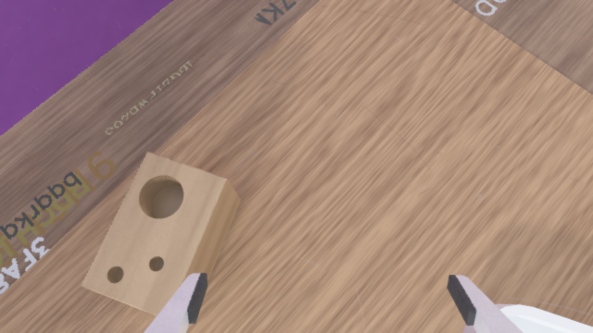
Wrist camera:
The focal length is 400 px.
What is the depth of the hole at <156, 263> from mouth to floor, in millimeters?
6
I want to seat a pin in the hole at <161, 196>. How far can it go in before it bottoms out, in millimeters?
16
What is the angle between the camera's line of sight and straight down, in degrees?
18
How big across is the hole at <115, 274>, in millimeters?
7
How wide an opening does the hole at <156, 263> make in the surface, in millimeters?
6
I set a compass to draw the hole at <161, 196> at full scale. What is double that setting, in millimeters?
19
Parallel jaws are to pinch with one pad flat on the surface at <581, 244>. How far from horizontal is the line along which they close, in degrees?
90
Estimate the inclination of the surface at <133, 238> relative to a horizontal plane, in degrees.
0
